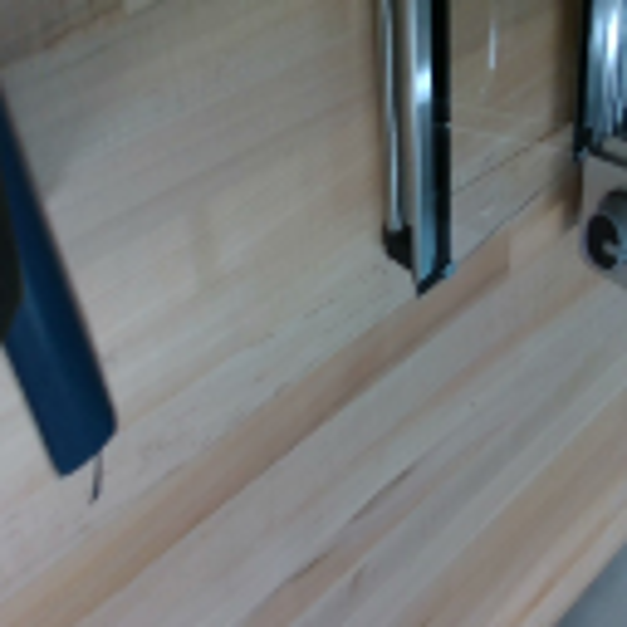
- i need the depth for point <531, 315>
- ~50.3 centimetres
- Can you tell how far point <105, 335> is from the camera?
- ~29.9 centimetres
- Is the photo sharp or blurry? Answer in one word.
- Blurry
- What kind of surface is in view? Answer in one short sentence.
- It is a light wooden surface with visible strips of grain.
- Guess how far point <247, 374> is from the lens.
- ~35.1 centimetres
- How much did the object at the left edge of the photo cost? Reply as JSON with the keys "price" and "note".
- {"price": null, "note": "The price can't be told from the photo."}
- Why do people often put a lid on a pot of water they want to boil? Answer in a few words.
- To make it boil faster
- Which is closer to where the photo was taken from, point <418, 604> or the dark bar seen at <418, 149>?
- the dark bar seen at <418, 149>
